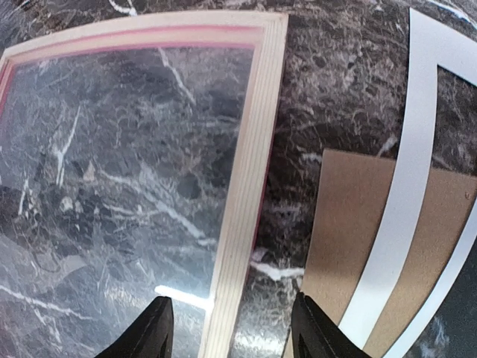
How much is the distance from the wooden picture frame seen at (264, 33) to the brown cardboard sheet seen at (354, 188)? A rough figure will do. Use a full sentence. Between the wooden picture frame seen at (264, 33) and the brown cardboard sheet seen at (354, 188), the distance is 12 centimetres.
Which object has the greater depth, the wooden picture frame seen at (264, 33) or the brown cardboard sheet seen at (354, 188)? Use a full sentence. Measured from the camera, the farther of the wooden picture frame seen at (264, 33) and the brown cardboard sheet seen at (354, 188) is the wooden picture frame.
